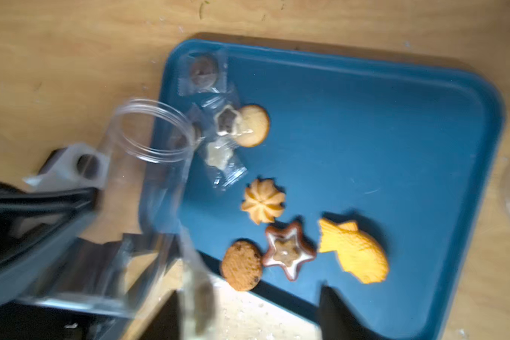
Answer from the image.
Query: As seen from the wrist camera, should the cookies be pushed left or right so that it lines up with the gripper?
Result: Left
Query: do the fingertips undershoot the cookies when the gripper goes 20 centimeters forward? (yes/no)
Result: No
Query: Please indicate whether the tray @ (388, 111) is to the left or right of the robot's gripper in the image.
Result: Right
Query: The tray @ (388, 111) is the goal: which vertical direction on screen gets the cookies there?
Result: Up
